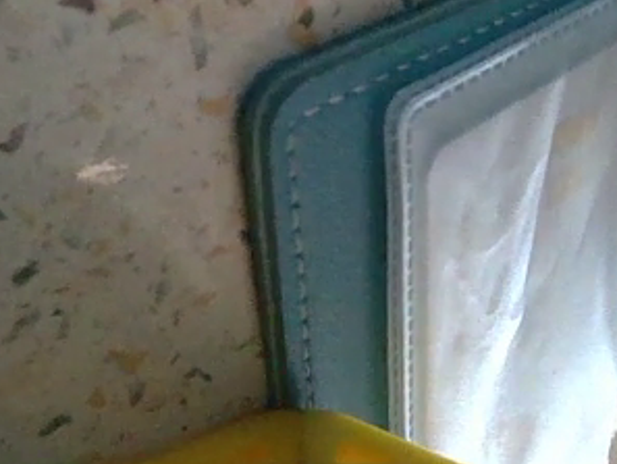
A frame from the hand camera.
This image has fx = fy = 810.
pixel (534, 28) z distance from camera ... 88 millimeters
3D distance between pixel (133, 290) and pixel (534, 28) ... 52 millimeters
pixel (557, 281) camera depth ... 113 millimeters
